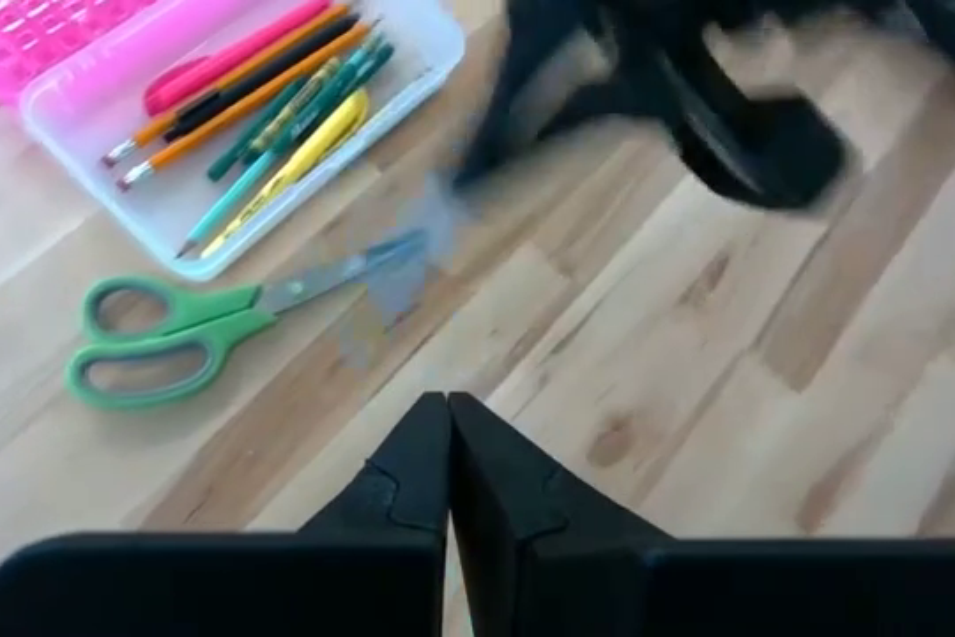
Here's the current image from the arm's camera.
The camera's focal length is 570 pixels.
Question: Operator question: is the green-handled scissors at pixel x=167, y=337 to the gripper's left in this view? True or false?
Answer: true

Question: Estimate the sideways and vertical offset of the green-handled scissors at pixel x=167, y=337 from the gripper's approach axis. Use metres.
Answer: It's 0.13 metres to the left and 0.05 metres down.

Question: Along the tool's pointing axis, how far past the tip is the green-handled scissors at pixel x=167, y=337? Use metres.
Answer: 0.17 metres along the approach axis.

